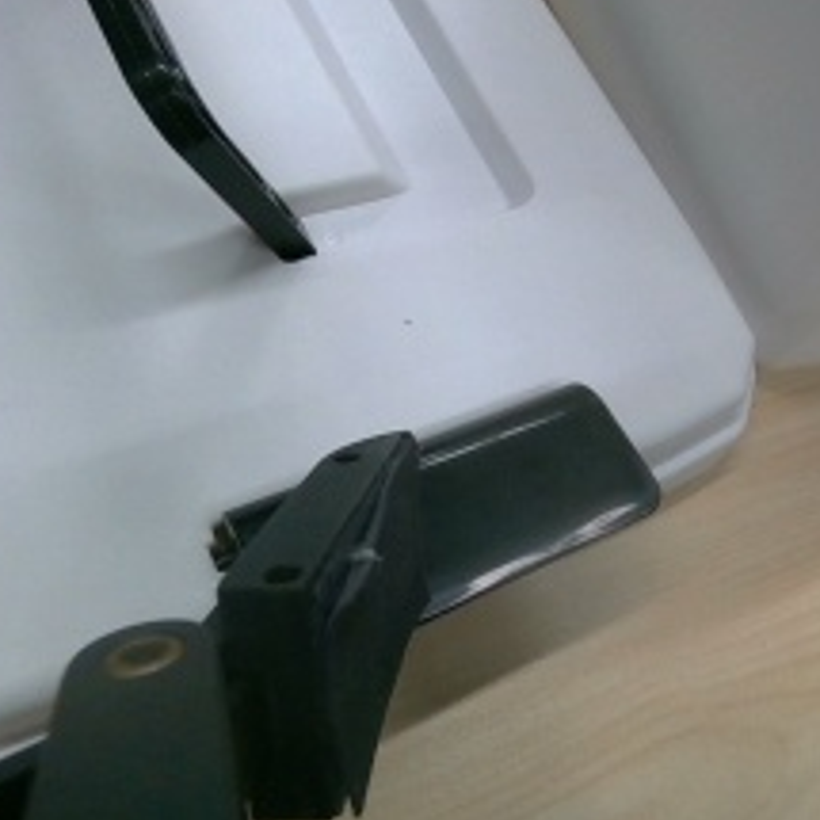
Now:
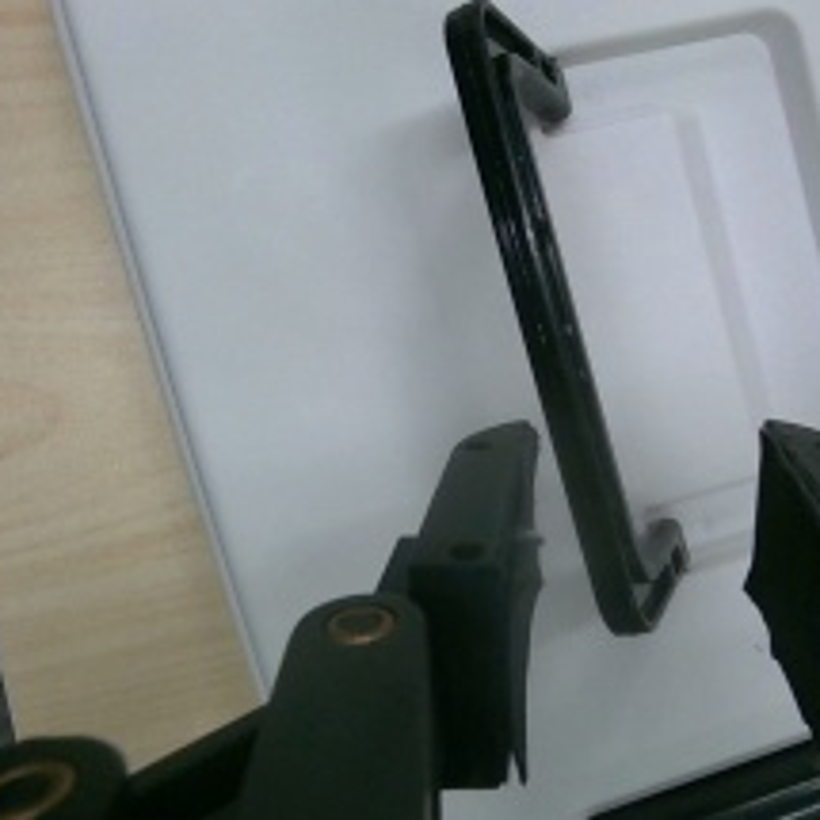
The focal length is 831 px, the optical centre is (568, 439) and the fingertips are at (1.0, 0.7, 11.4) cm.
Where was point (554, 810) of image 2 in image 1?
[179, 507]
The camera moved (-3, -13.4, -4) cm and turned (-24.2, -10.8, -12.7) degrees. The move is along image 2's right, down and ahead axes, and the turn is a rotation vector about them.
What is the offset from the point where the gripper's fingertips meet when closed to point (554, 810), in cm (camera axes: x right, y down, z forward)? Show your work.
Same point in image 1: (179, 507)
Lens distortion: small
With the camera's turn undone = (179, 507) rotated by (24.2, 10.8, 12.7) degrees = (370, 80)
Parallax in y = 80 - 810 = -730 px
Pixels from centre = 80 - 439 = -359 px
Depth = (focal length * move down - pixels from centre * move ahead) / parallax = (831 * (-13.4) - (-359) * (-4)) / (-730) = (-11135.4 - 1436) / (-730) = -12571.4 / (-730) = 17.2 cm
Right of the camera = (x - centre x) * depth / focal length = (554 - 568) * 17.2 / 831 = -0.3 cm
Down from the camera = (y - centre y) * depth / focal length = (810 - 439) * 17.2 / 831 = 7.7 cm
From the fingertips = (right, down, depth) - fingertips = (-0.3, 7.7, 17.2) - (1.0, 0.7, 11.4) = (-1.3, 7.0, 5.8) cm
Would the fingertips close on that exact spot? no
